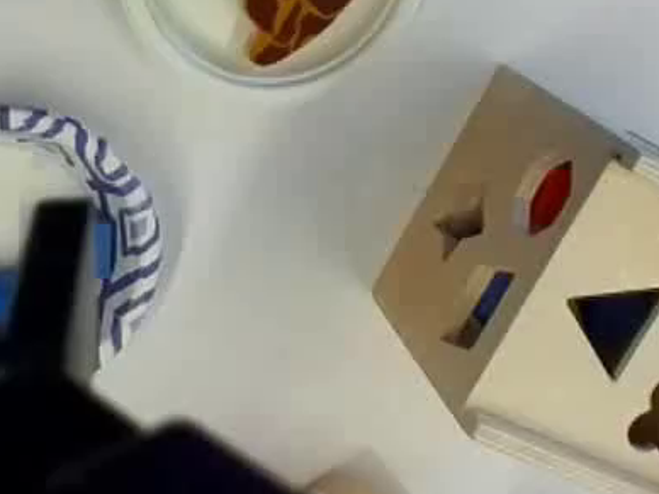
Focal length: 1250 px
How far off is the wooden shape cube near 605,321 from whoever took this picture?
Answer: It's 56.6 centimetres away.
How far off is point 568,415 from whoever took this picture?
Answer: It's 57.6 centimetres away.
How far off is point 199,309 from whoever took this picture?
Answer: It's 65.5 centimetres away.
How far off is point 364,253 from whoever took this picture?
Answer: It's 66.8 centimetres away.
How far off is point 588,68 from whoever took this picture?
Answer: It's 66.1 centimetres away.
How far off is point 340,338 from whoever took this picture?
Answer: It's 68.4 centimetres away.
